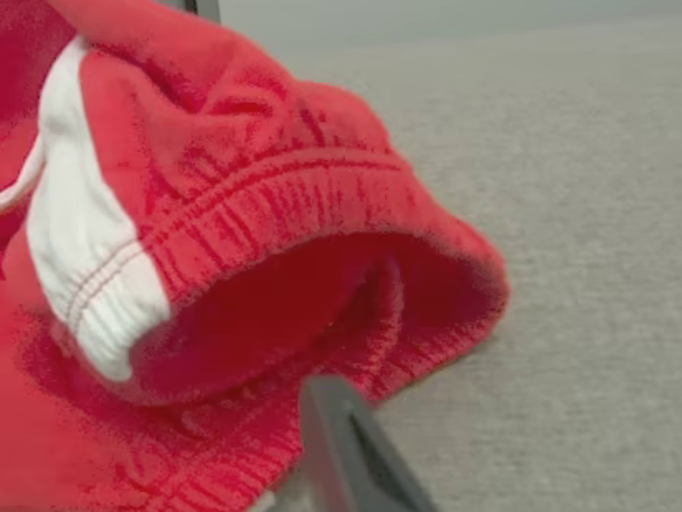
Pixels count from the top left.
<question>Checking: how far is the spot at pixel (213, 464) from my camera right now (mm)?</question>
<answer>around 157 millimeters</answer>
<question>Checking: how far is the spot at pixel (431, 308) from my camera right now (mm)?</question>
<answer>around 201 millimeters</answer>
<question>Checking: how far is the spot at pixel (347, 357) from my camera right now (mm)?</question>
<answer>around 182 millimeters</answer>
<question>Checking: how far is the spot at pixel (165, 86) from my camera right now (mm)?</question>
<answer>around 163 millimeters</answer>
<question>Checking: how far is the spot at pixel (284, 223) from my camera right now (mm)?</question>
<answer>around 142 millimeters</answer>
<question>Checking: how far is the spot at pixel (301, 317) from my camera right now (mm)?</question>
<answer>around 173 millimeters</answer>
